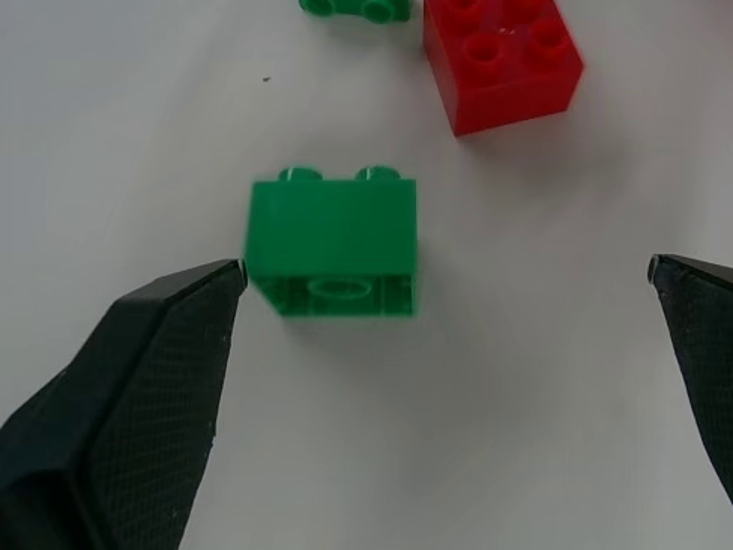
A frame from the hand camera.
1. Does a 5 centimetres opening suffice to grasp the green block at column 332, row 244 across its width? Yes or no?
yes
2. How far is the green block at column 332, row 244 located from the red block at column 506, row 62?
66 millimetres
